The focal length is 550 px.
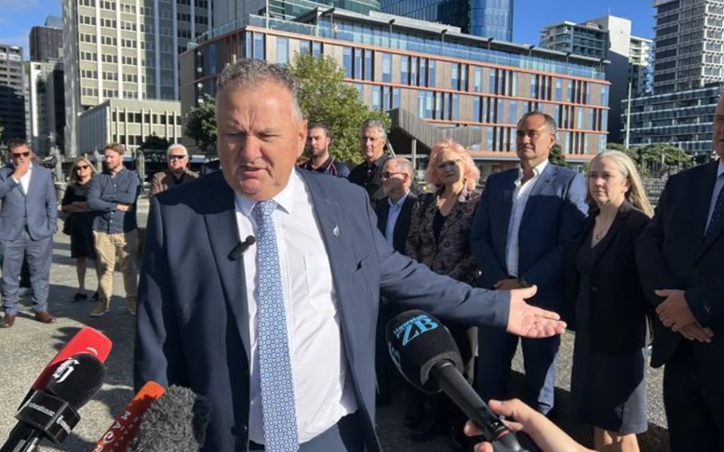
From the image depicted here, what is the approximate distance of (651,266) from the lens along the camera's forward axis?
9.59 ft

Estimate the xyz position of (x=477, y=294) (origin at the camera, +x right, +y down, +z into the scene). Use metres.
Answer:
(0.42, 0.25, 2.00)

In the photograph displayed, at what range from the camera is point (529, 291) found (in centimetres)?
206

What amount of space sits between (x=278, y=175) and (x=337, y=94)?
27332 millimetres

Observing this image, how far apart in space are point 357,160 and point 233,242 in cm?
2613

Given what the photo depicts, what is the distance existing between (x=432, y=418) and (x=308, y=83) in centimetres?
2467

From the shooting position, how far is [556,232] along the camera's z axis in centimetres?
370

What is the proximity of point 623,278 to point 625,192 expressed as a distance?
0.63 meters

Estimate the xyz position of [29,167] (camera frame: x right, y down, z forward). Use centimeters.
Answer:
(-411, -72, 686)

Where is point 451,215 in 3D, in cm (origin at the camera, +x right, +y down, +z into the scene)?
(69, -8, 424)

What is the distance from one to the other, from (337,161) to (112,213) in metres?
3.05

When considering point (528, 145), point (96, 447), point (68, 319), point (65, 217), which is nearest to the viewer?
point (96, 447)

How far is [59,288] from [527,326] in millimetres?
8633

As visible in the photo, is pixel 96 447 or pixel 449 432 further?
pixel 449 432

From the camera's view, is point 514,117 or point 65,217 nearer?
point 65,217

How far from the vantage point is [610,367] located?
3.15m

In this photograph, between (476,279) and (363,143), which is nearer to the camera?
(476,279)

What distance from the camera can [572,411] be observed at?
330 cm

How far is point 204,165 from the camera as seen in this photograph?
682 centimetres

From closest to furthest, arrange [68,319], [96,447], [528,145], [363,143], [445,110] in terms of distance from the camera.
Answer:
[96,447], [528,145], [363,143], [68,319], [445,110]

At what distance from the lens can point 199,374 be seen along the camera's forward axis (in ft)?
5.51

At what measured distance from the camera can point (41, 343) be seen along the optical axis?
6080mm

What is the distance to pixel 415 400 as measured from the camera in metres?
4.22
